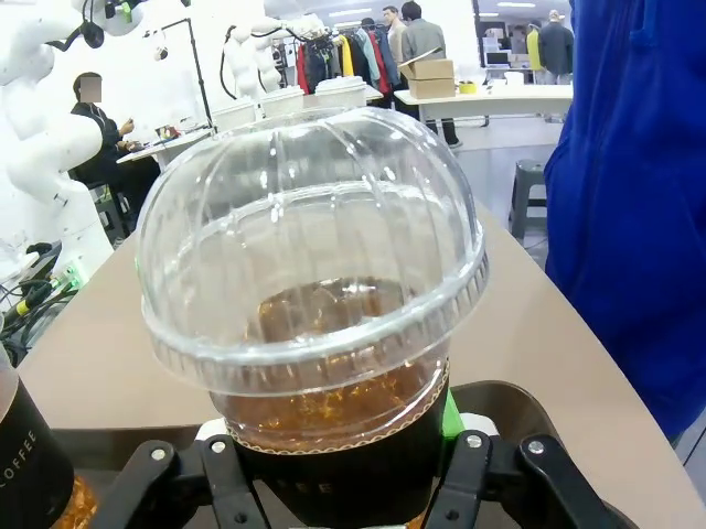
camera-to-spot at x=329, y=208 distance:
86 mm
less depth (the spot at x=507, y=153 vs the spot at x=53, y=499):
The spot at x=53, y=499
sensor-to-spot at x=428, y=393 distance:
95 mm
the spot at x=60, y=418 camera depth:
272 mm
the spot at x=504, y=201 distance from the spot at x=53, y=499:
3007 mm
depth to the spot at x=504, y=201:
2780 mm
